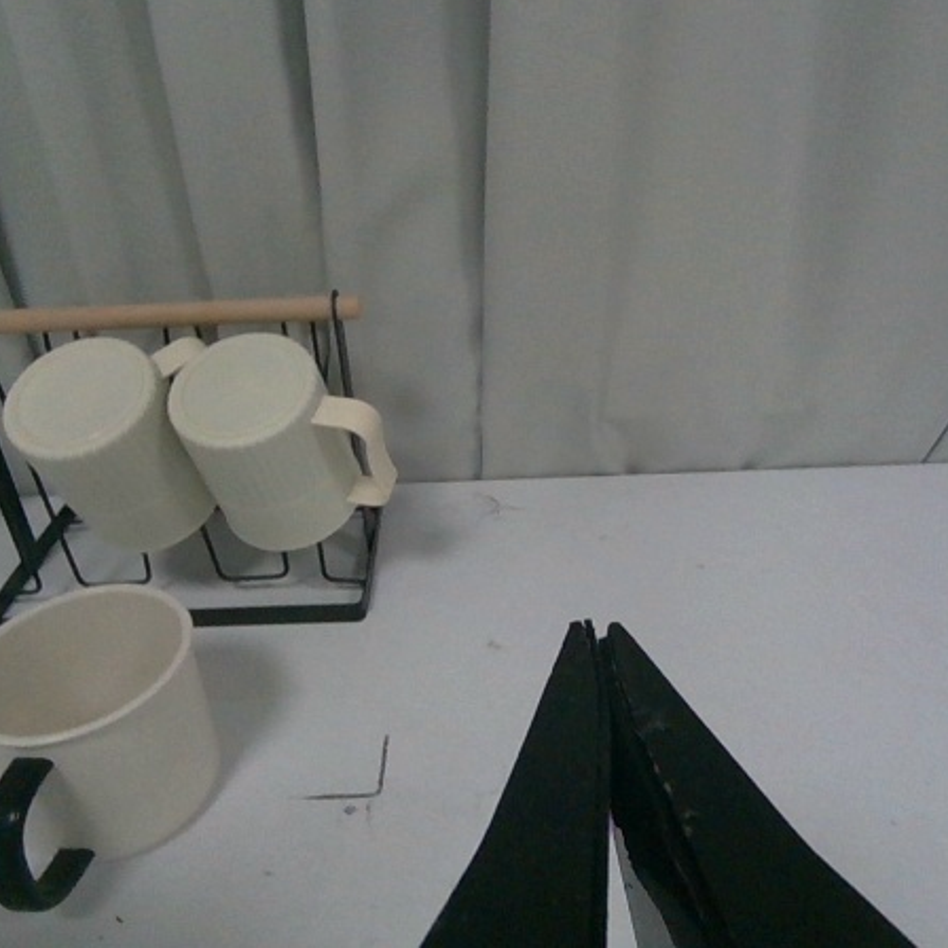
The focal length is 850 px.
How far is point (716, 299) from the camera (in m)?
0.533
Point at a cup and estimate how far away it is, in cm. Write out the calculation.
Position in the image: (81, 693)
Endpoints: (55, 600), (110, 857)
Span in the image = √((110 - 55)² + (857 - 600)²) = 263 px
Physical span ≈ 11.4 cm
Depth = focal length · physical span / span in the image = 850 · 11.4 / 263 = 36.8 cm
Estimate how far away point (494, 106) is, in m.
0.444
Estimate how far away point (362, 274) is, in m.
0.507
